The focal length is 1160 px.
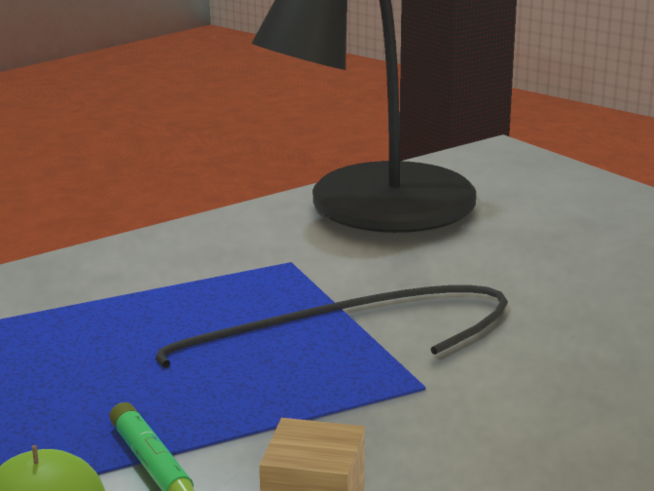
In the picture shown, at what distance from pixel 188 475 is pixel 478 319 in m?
0.30

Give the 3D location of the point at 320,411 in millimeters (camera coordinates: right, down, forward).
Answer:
(-4, 111, 774)

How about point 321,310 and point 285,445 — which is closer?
point 285,445

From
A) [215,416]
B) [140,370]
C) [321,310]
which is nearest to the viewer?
[215,416]

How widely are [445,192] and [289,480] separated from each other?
52.4 centimetres

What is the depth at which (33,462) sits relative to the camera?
24.27 inches

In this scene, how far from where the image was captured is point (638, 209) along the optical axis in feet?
3.64

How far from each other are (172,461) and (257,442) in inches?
2.74

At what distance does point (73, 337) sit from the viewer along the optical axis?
877mm

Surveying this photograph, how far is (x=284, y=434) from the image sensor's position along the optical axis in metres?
0.66

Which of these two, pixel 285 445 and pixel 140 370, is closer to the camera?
pixel 285 445

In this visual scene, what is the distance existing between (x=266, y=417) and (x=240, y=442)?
0.03 m

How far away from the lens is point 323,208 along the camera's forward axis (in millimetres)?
1092

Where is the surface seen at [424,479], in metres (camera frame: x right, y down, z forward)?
(0.060, 0.143, 0.704)

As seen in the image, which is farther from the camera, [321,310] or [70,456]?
[321,310]

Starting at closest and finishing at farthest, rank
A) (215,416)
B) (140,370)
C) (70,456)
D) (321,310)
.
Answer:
(70,456) → (215,416) → (140,370) → (321,310)

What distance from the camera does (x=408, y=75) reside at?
284.4cm

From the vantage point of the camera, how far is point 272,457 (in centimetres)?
64.1

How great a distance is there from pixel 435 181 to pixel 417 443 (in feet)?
1.45

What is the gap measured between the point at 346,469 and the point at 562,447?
0.572ft

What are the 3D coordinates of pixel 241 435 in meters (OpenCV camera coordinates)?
(-0.055, 0.123, 0.750)

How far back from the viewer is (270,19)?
0.98 m

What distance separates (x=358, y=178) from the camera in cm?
114.5
